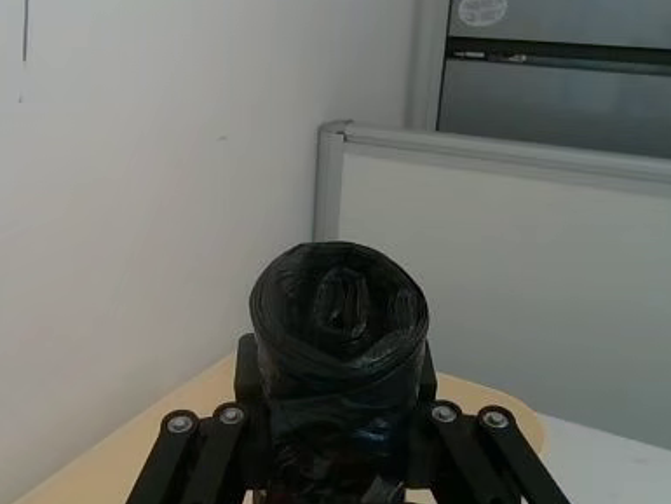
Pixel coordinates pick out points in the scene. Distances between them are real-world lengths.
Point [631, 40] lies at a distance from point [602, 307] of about thirty-five centimetres.
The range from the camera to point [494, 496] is fourteen centimetres.
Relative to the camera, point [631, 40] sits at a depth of eighty-seven centimetres.
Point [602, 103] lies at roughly ninety centimetres from the camera.
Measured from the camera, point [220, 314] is sixty-eight centimetres away.
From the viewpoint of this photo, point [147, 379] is sixty centimetres away.
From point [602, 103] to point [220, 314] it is fifty-six centimetres.
